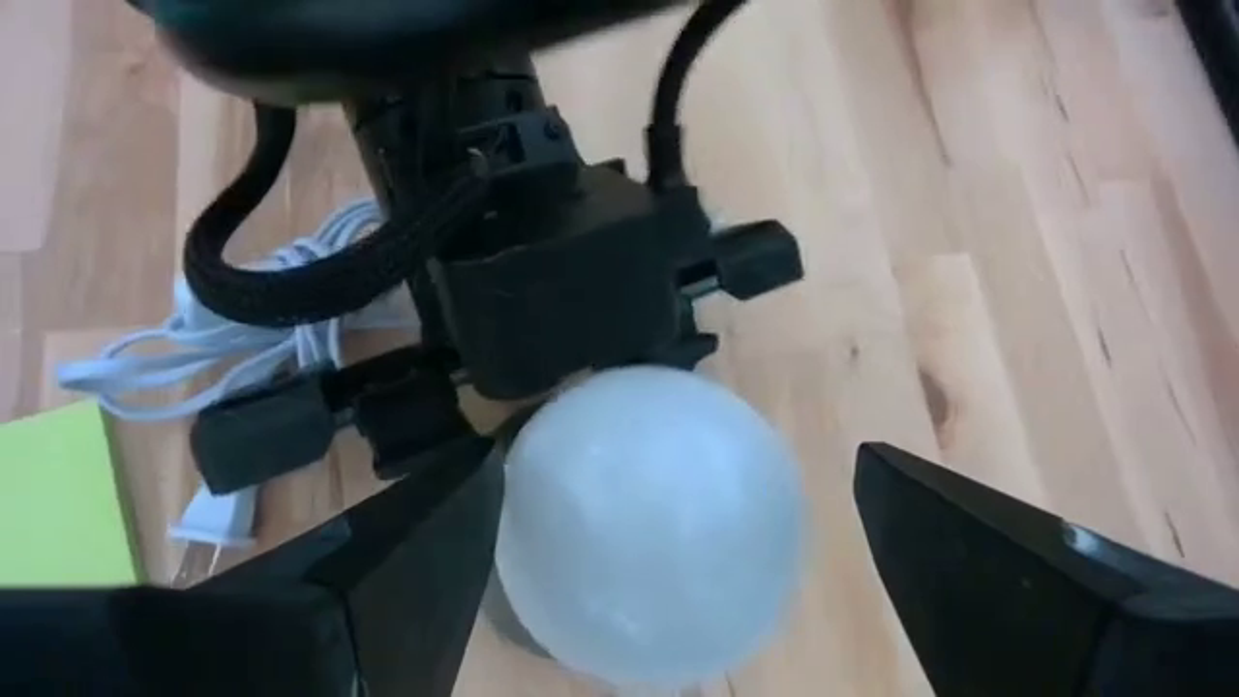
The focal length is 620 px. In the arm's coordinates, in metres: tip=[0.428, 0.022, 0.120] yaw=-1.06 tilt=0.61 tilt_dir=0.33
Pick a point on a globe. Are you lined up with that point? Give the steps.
Globe: at (678, 475)
Spot straight below the gripper: (673, 451)
Error right in the picture ≈ 0.001 m
Error up in the picture ≈ -0.005 m
Picture right, in the arm's axes = (cos(yaw), sin(yaw)) = (cos(-1.06), sin(-1.06)) = (0.489, -0.872)
Picture up, in the arm's axes = (-sin(yaw), cos(yaw)) = (0.872, 0.489)
Move = error right × picture right + error up × picture up = 0.001 × (0.489, -0.872) + (-0.005) × (0.872, 0.489) = (-0.004, -0.003) m
Goal = tip + move = (0.428, 0.022) + (-0.004, -0.003) = (0.424, 0.019) m
Distance to move = √((-0.004)² + (-0.003)²) = 0.005 m
Lined up (within 0.02 m)? 0.005 < 0.02, so yes
